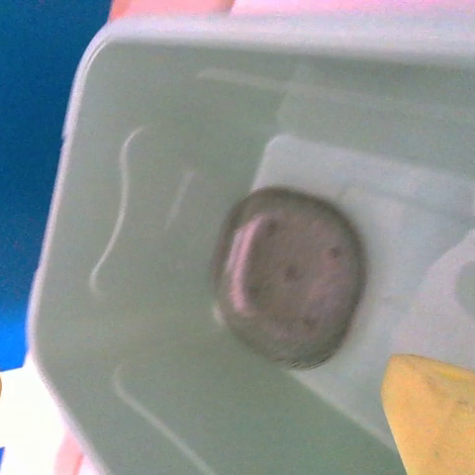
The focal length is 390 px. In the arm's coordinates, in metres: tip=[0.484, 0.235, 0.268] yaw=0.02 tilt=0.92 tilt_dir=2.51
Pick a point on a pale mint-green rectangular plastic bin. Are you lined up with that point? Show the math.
Pale mint-green rectangular plastic bin: at (371, 114)
Spot straight below the gripper: (452, 298)
Error right in the picture ≈ -0.051 m
Error up in the picture ≈ 0.140 m
Picture right, in the arm's axes = (cos(yaw), sin(yaw)) = (cos(0.02), sin(0.02)) = (1.000, 0.020)
Picture up, in the arm's axes = (-sin(yaw), cos(yaw)) = (-0.020, 1.000)
Move = error right · picture right + error up · picture up = -0.051 · (1.000, 0.020) + 0.140 · (-0.020, 1.000) = (-0.054, 0.139) m
Target = tip + move = (0.484, 0.235) + (-0.054, 0.139) = (0.430, 0.374) m
Distance to move = √((-0.054)² + 0.139²) = 0.149 m
Lined up (within 0.02 m)? 0.149 ≥ 0.02, so no
